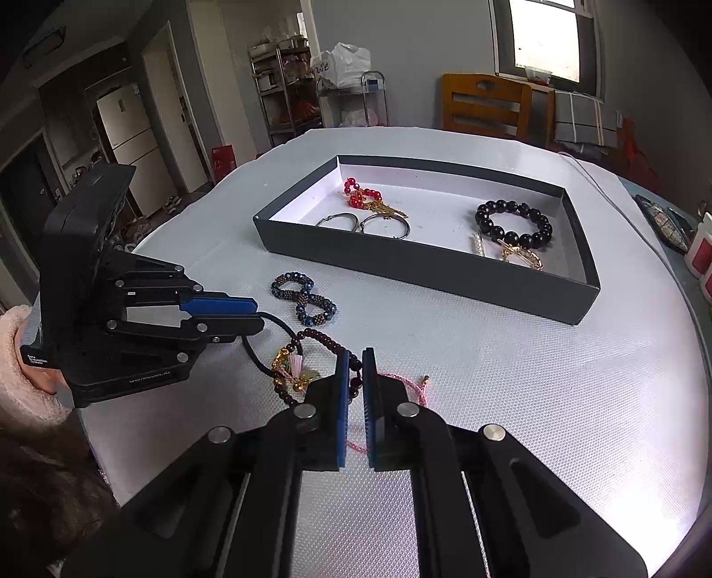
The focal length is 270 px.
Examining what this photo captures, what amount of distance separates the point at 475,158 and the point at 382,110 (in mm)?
987

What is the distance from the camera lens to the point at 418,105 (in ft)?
3.56

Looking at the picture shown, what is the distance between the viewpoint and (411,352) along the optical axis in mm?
170

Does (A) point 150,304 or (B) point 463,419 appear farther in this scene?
(A) point 150,304

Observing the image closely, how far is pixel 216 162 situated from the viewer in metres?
1.97

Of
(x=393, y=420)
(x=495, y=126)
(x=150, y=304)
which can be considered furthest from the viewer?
(x=495, y=126)

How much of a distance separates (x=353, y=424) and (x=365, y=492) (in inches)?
1.59

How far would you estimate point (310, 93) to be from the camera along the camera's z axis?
2078mm

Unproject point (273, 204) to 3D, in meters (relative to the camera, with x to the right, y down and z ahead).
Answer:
(-0.081, -0.089, 0.261)

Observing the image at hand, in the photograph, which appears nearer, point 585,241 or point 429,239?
point 585,241

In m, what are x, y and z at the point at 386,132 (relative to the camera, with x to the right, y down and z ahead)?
(0.077, -0.365, 0.547)

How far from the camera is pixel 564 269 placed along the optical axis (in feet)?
0.64

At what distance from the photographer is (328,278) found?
0.23 meters

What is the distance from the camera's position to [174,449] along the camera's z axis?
134 millimetres

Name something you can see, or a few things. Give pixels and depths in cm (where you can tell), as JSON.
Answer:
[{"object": "pink cord", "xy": [410, 385]}, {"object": "dark box", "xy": [446, 272], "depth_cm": 18.5}, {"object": "wooden chair", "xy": [486, 105], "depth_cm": 89.3}, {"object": "dark red bead bracelet", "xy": [327, 342]}, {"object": "black bead bracelet", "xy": [514, 225]}, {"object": "blue beaded bracelet", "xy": [304, 300]}]

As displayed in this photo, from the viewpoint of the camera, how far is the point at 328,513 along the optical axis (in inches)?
4.19

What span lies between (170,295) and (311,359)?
0.11m

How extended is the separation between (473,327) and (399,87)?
4.394 ft
